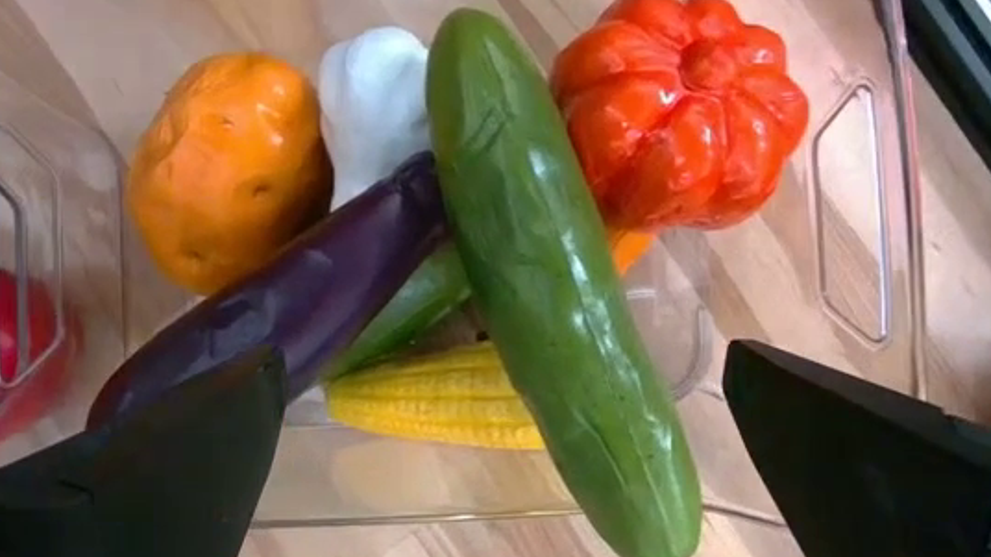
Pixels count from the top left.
is the orange-red pumpkin at x=681, y=106 left of the jaws
no
What distance separates the purple eggplant at x=293, y=308 from the camera (cm)? Use a full sentence.
Seen from the camera, the purple eggplant at x=293, y=308 lies at a depth of 18.2 centimetres.
How much space is there between your fingertips and the green cucumber at x=551, y=282 (cm)? Use a full sentence.
From the end effector fingertips to the green cucumber at x=551, y=282 it is 5.3 centimetres.
tcp to the orange-red pumpkin at x=681, y=106 along the approach axis, how far
Measure in cm. Use a full sentence.
For the fingertips to be even with the orange-red pumpkin at x=681, y=106, the arm must advance 8.4 centimetres.
